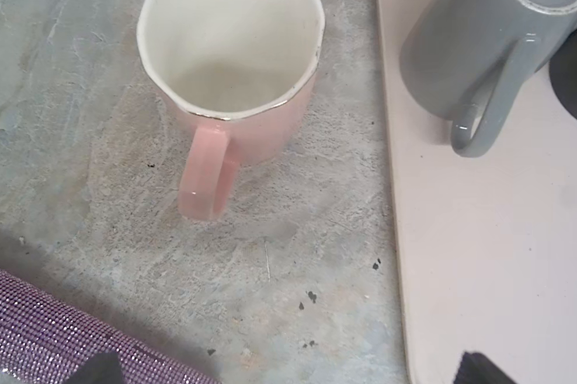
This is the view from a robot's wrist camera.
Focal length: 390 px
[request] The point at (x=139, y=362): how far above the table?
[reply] Its height is 1.3 inches.
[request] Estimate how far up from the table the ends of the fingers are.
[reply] The drop is 6.3 inches.
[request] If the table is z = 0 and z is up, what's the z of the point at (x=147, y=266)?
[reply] Its height is 0.0 inches.
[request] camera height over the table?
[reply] It's 10.4 inches up.
